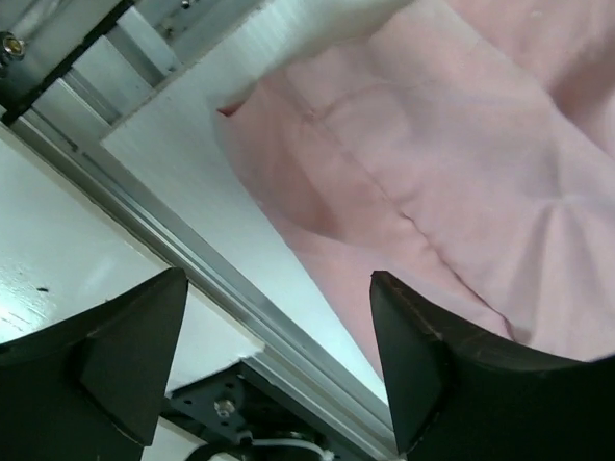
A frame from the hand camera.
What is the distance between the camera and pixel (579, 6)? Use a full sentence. Pixel (579, 6) appears at a camera distance of 15.0cm.
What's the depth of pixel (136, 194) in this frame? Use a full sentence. From the look of it, pixel (136, 194) is 20.6cm from the camera.
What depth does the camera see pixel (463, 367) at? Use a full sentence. The camera sees pixel (463, 367) at a depth of 6.9cm.
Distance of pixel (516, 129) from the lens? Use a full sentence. The photo places pixel (516, 129) at a depth of 17.8cm.
